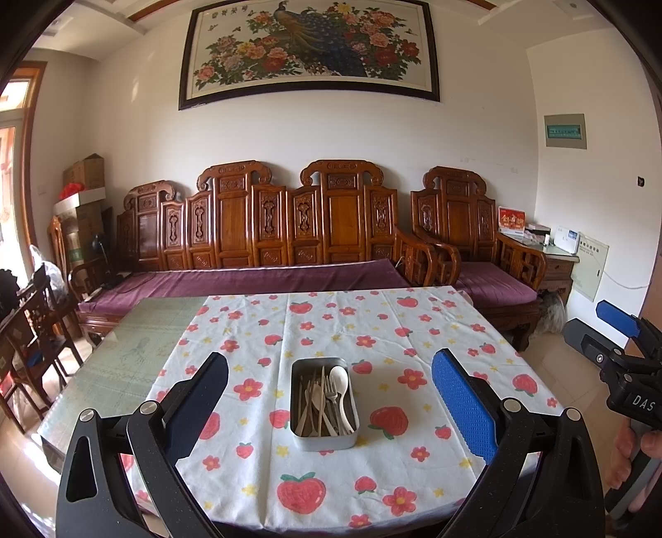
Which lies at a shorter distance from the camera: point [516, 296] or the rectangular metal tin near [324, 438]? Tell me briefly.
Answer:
The rectangular metal tin near [324, 438] is closer to the camera.
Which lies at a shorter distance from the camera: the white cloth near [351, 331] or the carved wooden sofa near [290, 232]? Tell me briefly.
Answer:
The white cloth is closer to the camera.
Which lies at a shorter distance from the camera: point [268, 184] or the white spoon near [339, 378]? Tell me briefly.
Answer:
The white spoon near [339, 378] is closer to the camera.
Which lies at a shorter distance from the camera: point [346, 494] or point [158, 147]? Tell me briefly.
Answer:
Point [346, 494] is closer to the camera.
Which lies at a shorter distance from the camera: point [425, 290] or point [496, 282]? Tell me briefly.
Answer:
Point [425, 290] is closer to the camera.
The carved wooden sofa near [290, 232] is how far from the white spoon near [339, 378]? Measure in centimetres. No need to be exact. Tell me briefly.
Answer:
My estimate is 118 centimeters.
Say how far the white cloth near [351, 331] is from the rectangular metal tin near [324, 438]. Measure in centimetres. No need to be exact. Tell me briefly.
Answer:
Roughly 41 centimeters in a straight line.
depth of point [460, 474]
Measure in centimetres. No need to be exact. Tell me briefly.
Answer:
The camera is 31 centimeters from point [460, 474].
